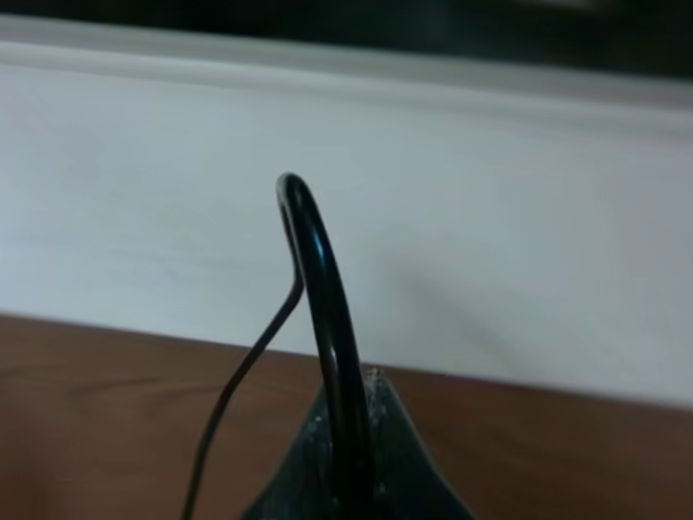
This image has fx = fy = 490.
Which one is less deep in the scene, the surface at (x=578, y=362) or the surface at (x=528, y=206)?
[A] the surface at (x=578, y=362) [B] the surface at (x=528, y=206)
[B] the surface at (x=528, y=206)
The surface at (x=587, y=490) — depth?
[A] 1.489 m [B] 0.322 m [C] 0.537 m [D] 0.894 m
[C] 0.537 m
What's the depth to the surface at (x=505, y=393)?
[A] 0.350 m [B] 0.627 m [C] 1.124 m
[B] 0.627 m
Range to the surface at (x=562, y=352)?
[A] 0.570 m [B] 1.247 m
[A] 0.570 m
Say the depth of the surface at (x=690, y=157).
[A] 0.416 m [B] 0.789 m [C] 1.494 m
[A] 0.416 m
